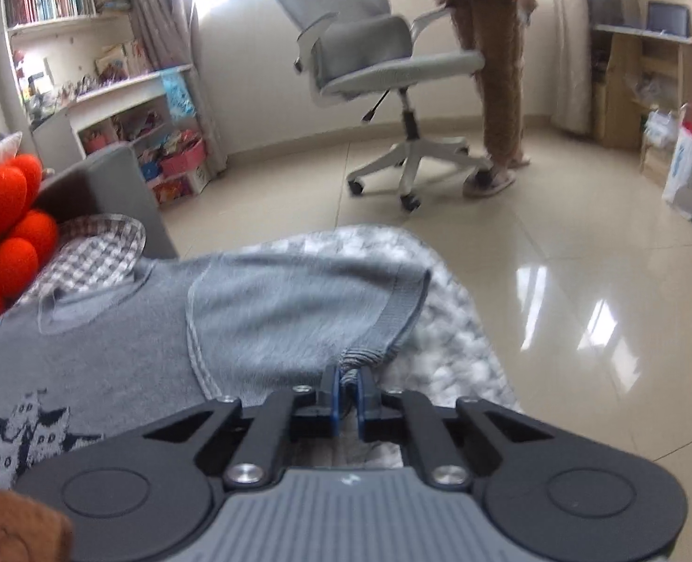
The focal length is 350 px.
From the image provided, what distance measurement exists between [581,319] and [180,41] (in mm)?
2231

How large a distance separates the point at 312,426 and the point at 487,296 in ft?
2.59

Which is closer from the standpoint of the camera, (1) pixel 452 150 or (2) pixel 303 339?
(2) pixel 303 339

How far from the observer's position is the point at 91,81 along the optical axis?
1.21 meters

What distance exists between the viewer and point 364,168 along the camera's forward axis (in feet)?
4.29

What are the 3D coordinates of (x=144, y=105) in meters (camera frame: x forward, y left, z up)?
(1.524, 1.118, 0.984)

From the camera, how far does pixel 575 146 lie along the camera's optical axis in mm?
1481

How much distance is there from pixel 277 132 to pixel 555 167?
1.55 metres

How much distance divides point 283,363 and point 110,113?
145.9 centimetres

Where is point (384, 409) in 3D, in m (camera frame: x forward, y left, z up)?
(0.092, -0.011, -0.036)

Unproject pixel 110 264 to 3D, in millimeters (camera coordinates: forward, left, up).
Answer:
(553, 449, 35)

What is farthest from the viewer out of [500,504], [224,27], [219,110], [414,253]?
[219,110]

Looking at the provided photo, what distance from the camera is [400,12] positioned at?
1467 mm

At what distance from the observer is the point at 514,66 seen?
3.033 ft

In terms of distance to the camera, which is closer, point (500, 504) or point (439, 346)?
point (500, 504)

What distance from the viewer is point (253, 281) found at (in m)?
0.27

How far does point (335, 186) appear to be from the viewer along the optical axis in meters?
1.49

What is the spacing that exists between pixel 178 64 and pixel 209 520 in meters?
2.21

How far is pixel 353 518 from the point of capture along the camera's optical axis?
45mm

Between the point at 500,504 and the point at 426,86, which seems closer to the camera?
the point at 500,504

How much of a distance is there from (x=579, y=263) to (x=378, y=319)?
88.3cm

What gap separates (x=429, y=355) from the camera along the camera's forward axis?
0.20 metres

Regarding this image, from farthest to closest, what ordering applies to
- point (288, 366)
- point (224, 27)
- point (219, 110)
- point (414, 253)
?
point (219, 110), point (224, 27), point (414, 253), point (288, 366)
